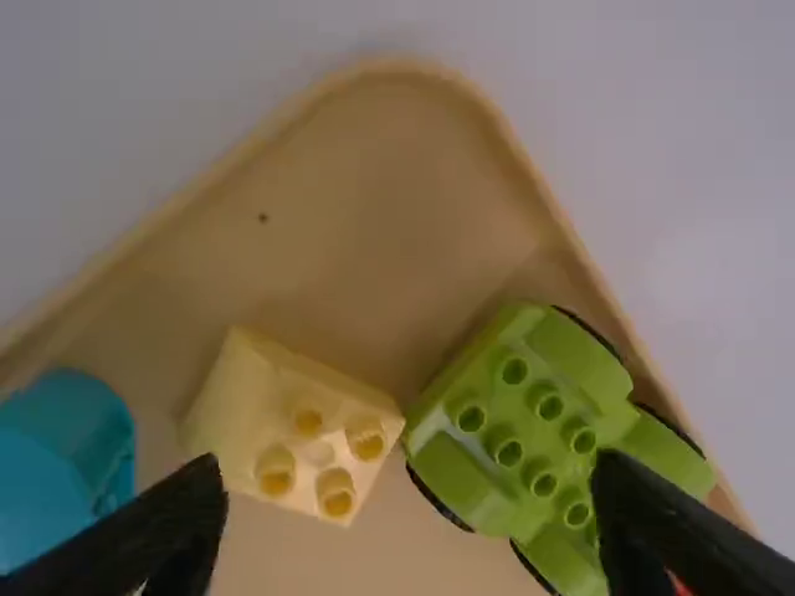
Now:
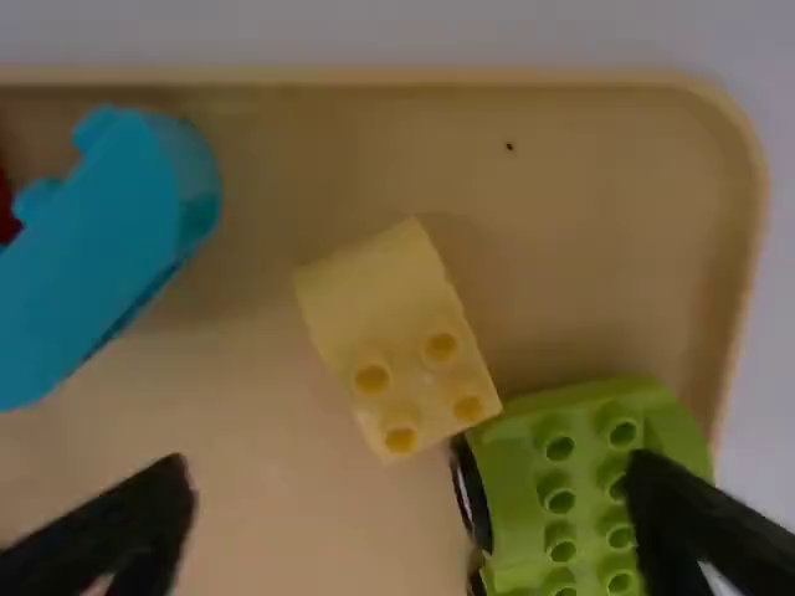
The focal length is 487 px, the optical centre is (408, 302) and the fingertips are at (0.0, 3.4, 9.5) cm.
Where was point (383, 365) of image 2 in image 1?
[270, 471]
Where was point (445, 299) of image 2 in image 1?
[287, 384]
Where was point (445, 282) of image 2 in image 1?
[278, 372]
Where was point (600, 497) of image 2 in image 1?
[541, 424]
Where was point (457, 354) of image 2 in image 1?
[327, 416]
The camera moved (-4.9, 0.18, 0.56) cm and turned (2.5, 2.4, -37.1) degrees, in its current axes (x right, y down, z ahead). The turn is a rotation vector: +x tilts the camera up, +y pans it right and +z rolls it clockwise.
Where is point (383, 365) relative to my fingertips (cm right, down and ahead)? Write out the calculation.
In image 1: (270, 471)
Lens distortion: small
Without the rotation = (270, 471) rotated by (-2.5, -2.4, 37.1) degrees = (164, 369)
Shift in x = 164 - 383 = -219 px
Pixels from centre = 164 - 408 = -244 px
Depth = (focal length * move right - pixels from centre * move ahead) / shift = (487 * (-4.9) - (-244) * 0.56) / (-219) = (-2386.3 - (-136.64)) / (-219) = -2249.66 / (-219) = 10.3 cm
Right of the camera = (x - centre x) * depth / focal length = (383 - 408) * 10.3 / 487 = -0.5 cm
Down from the camera = (y - centre y) * depth / focal length = (365 - 302) * 10.3 / 487 = 1.3 cm
From the fingertips = (right, down, depth) - fingertips = (-0.5, 1.3, 10.3) - (0.0, 3.4, 9.5) = (-0.5, -2.1, 0.8) cm
Would closing now pinch that exact spot? no
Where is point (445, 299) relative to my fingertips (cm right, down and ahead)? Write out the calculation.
In image 1: (287, 384)
Lens distortion: small
Without the rotation = (287, 384) rotated by (-2.5, -2.4, 37.1) degrees = (234, 308)
Shift in x = 234 - 445 = -211 px
Pixels from centre = 234 - 408 = -174 px
Depth = (focal length * move right - pixels from centre * move ahead) / shift = (487 * (-4.9) - (-174) * 0.56) / (-211) = (-2386.3 - (-97.44)) / (-211) = -2288.86 / (-211) = 10.8 cm
Right of the camera = (x - centre x) * depth / focal length = (445 - 408) * 10.8 / 487 = 0.8 cm
Down from the camera = (y - centre y) * depth / focal length = (299 - 302) * 10.8 / 487 = -0.1 cm
From the fingertips = (right, down, depth) - fingertips = (0.8, -0.1, 10.8) - (0.0, 3.4, 9.5) = (0.8, -3.5, 1.3) cm
Would closing now pinch that exact spot? no
